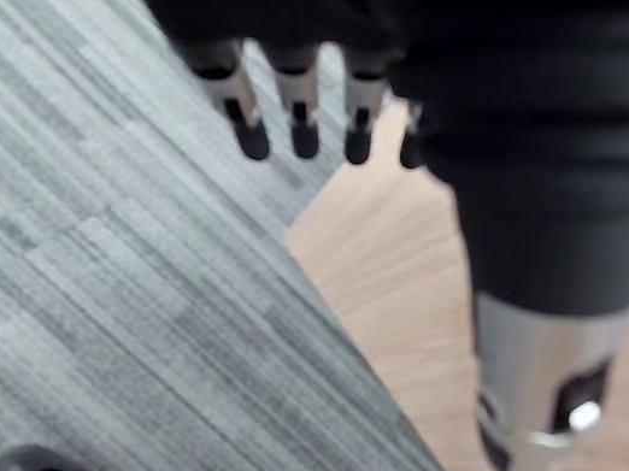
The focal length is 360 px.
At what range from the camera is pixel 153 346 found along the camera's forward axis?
43.0cm

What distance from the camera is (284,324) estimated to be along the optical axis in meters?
0.502

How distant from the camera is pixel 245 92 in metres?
0.136

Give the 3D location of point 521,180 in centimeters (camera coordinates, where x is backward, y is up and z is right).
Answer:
(-3.9, 0.6, 2.3)

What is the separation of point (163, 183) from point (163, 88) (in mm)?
181

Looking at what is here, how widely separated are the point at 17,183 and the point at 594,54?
55.9 cm

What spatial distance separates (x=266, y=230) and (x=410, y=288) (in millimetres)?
272

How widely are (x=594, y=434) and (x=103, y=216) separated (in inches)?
22.07

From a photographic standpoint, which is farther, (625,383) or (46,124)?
(46,124)

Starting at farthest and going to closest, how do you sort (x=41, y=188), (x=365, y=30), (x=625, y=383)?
(x=41, y=188) > (x=625, y=383) > (x=365, y=30)

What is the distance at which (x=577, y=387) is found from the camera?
0.131 feet

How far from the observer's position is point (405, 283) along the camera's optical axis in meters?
0.357

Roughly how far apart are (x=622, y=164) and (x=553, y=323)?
0.059ft

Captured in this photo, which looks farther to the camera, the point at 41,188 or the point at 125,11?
the point at 125,11

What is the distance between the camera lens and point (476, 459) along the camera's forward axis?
397 millimetres

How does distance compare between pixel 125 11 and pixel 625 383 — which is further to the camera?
pixel 125 11

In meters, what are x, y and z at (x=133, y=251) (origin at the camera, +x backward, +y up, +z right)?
(-0.470, -0.019, -0.219)

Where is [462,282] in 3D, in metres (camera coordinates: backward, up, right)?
(-0.308, -0.041, 0.129)

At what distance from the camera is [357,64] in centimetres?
9.1

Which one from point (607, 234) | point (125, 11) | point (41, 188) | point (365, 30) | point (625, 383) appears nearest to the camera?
point (607, 234)

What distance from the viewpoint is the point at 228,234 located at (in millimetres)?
532

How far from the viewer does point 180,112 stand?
0.599 m

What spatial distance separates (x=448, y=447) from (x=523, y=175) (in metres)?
0.485
